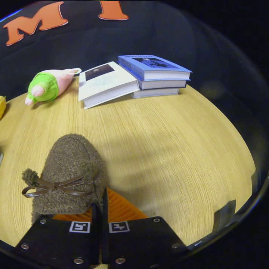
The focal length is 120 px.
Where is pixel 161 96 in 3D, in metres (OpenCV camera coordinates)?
(0.087, -0.128, 0.351)

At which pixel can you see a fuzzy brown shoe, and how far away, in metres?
[69, 168], 0.113 metres

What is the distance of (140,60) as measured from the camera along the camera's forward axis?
33.5 centimetres

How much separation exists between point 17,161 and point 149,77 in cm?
39.9

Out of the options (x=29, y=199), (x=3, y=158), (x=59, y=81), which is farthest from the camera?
(x=59, y=81)

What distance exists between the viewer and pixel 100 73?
36.1 centimetres

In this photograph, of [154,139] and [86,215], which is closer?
[86,215]

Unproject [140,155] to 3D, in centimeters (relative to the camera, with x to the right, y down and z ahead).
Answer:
(1.2, 4.3, 21.3)

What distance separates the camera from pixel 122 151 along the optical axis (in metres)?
0.217

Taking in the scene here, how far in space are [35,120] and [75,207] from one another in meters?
0.338

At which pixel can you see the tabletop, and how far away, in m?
[175, 141], 0.239 m

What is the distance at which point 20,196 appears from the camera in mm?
125

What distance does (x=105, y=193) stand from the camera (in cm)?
11.8

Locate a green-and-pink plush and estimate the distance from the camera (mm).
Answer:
(48, 86), 267 mm

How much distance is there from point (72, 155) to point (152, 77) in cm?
27.7

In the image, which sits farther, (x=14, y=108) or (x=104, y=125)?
(x=14, y=108)

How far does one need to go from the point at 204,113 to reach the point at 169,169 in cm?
23.0

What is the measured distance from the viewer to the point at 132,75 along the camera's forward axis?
30.1 centimetres

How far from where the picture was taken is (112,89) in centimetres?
28.5

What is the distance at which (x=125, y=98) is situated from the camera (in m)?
0.338
